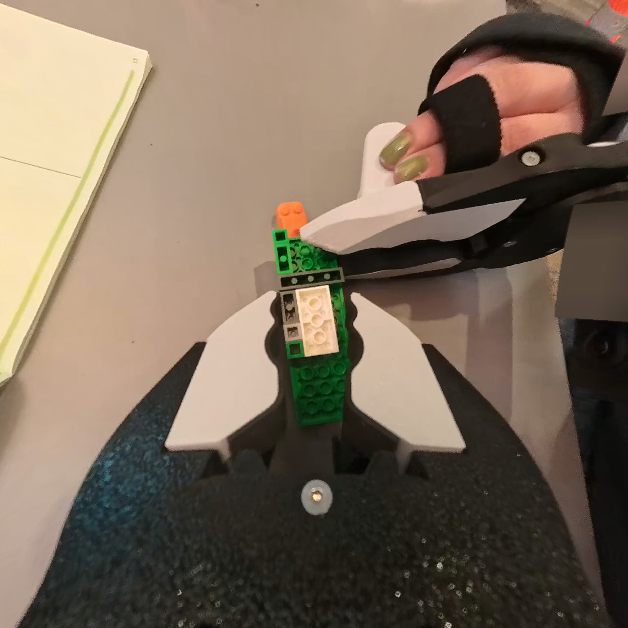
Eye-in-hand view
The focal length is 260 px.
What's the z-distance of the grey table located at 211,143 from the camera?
about 16.9 cm
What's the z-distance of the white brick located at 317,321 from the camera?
about 12.6 cm
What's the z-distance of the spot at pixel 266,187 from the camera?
about 17.1 cm
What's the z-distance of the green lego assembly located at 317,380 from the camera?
about 13.0 cm
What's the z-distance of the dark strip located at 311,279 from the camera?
about 13.2 cm
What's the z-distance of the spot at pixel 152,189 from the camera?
about 15.2 cm
